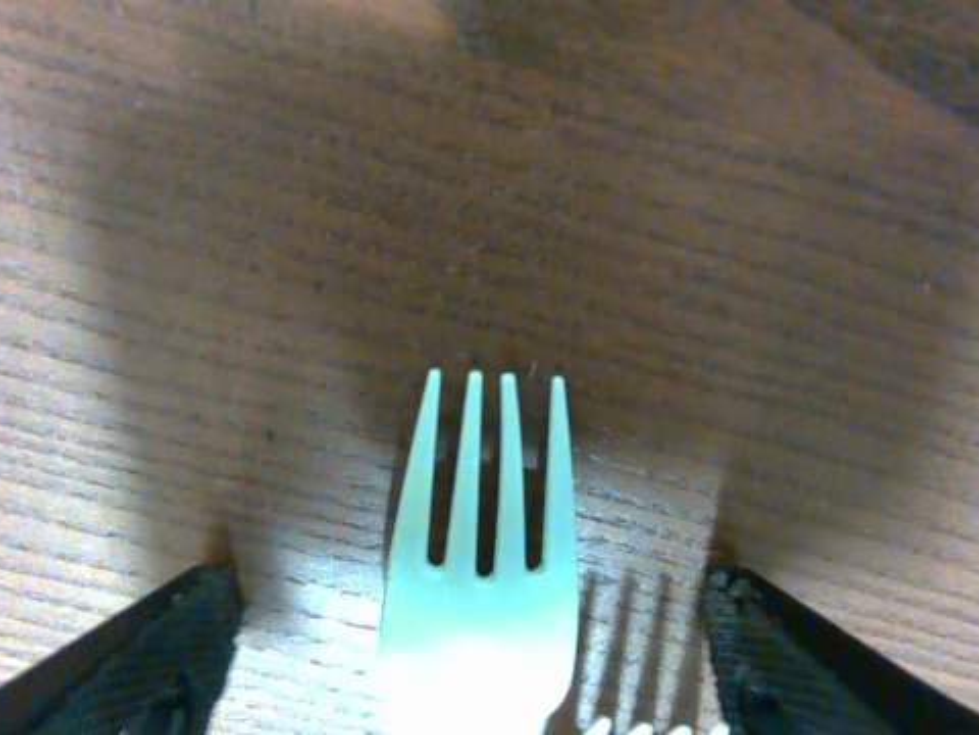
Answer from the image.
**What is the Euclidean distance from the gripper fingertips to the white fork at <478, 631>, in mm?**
12 mm

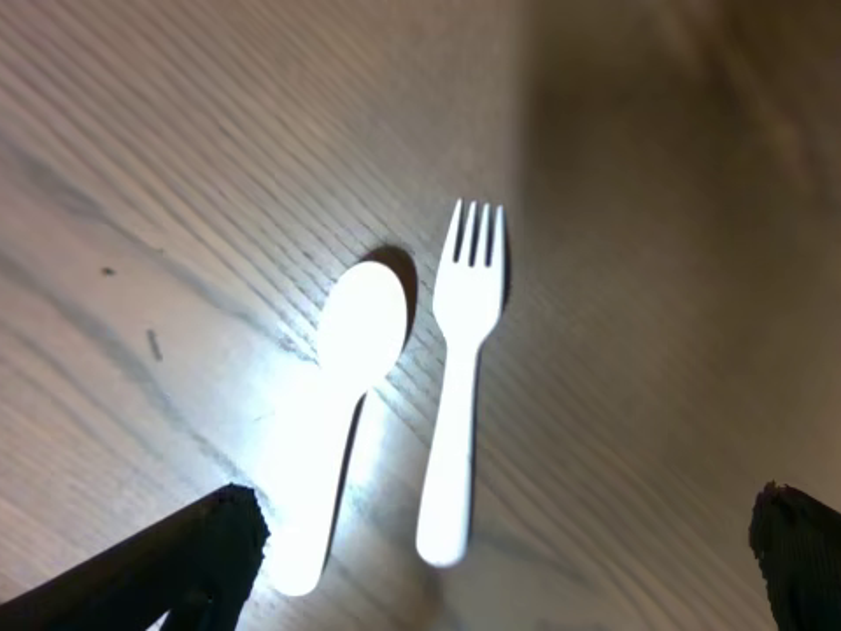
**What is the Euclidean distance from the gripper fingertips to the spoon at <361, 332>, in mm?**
143 mm

